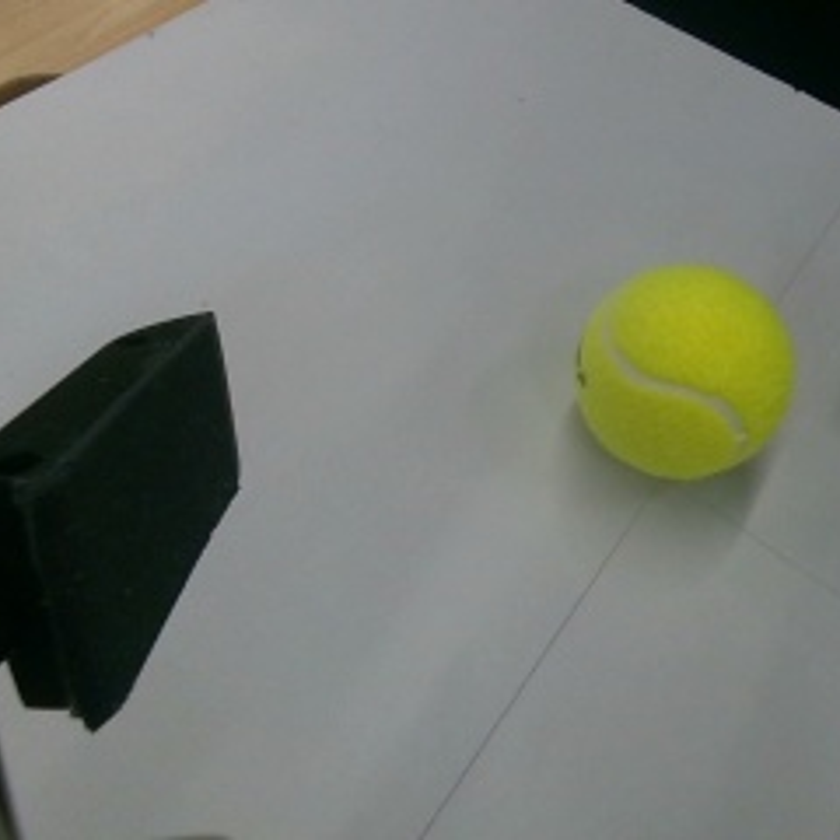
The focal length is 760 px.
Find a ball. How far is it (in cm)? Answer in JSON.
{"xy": [684, 372], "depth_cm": 21.0}
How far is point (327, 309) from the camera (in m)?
0.275
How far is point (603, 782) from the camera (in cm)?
20.5
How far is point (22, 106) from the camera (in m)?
0.308
